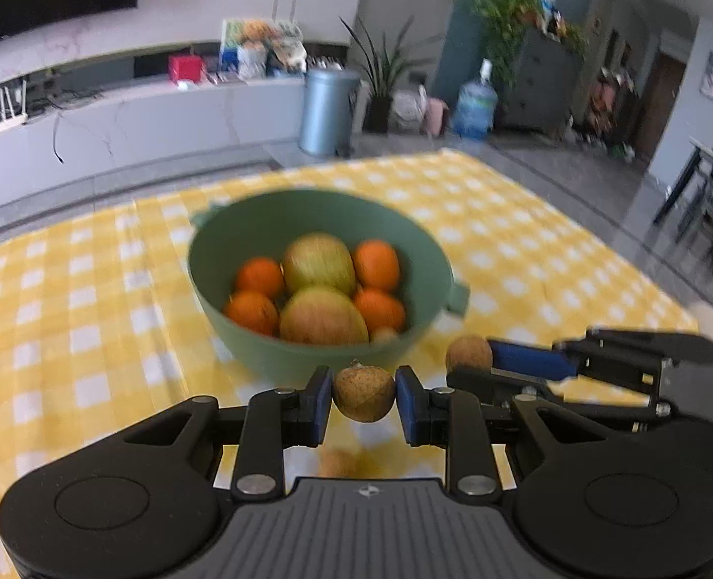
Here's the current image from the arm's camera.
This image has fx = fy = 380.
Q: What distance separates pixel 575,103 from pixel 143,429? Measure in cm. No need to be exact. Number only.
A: 483
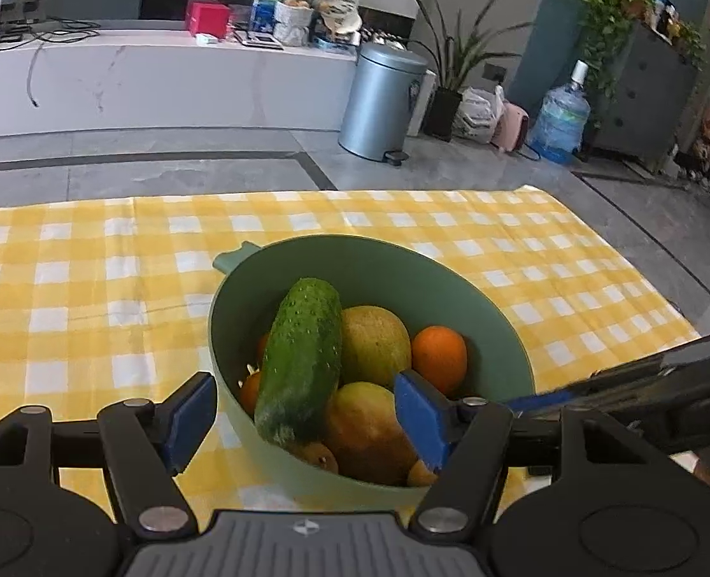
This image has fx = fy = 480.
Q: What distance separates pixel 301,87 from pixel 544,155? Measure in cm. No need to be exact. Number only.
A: 150
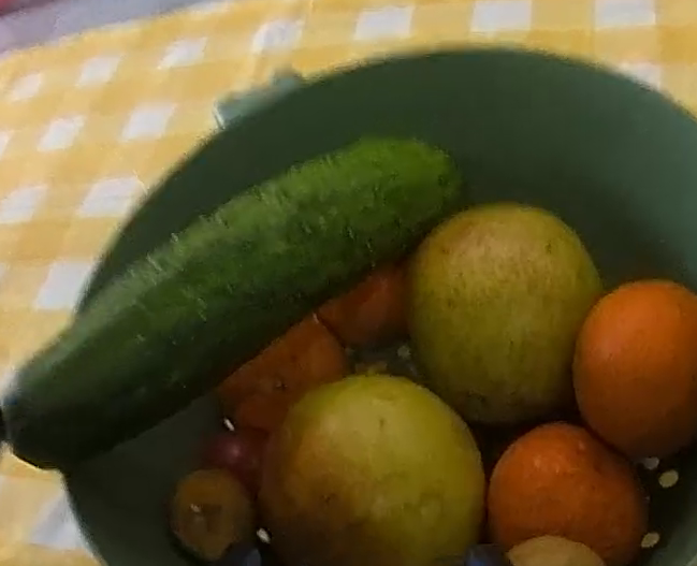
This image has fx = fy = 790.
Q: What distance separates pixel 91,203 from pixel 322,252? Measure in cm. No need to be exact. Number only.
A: 23
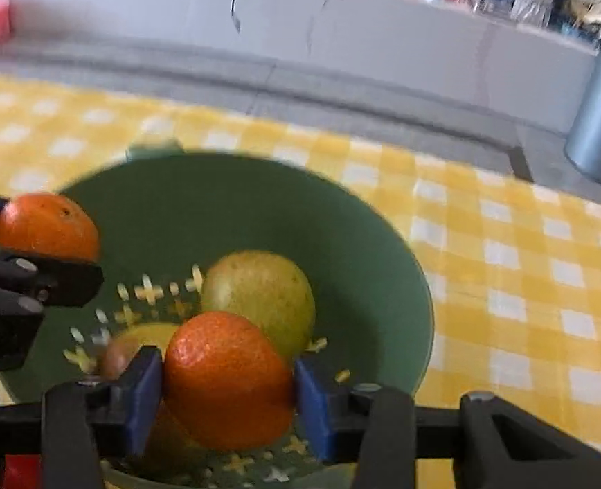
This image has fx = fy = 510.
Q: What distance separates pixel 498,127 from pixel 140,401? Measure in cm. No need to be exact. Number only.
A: 162
